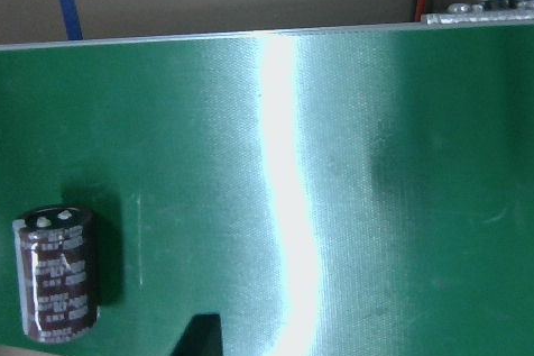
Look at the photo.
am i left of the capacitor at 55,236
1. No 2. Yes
1
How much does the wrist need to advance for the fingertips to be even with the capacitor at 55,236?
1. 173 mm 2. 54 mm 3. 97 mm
2
